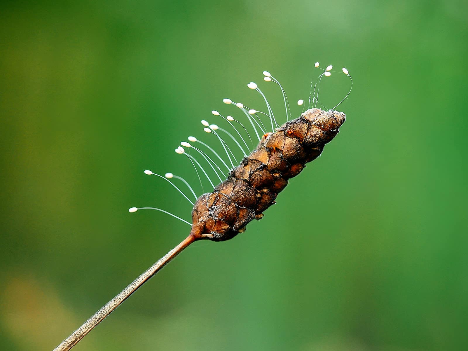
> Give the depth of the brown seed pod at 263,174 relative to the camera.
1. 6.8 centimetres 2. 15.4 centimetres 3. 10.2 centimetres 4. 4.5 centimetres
1.
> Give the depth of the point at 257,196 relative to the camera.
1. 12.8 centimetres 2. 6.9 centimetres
2.
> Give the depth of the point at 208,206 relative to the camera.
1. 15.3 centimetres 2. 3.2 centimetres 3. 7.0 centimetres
3.
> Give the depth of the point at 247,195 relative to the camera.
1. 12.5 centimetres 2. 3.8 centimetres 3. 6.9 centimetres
3.
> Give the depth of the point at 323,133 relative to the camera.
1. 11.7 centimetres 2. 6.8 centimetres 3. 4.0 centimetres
2.
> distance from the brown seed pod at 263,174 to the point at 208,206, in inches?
0.3 inches
